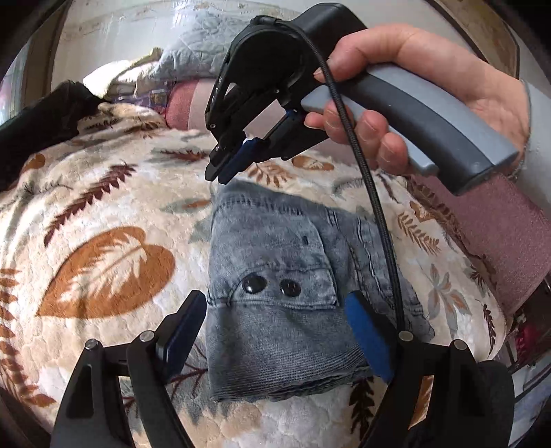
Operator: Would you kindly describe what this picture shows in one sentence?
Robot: A folded grey-blue denim garment lies on a bed with a leaf-patterned cover, while a hand holds a black and grey gripper device above it and more fabric is piled in the background.
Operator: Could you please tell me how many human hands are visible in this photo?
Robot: One human hand is visible.
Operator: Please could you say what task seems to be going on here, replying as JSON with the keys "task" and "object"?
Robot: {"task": "folding clothes", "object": "grey-blue denim garment"}
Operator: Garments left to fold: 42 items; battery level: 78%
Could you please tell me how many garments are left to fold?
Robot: There are 42 garments left to fold.
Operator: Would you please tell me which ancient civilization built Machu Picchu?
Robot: The Inca
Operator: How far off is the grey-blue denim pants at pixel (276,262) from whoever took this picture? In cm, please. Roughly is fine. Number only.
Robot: 15
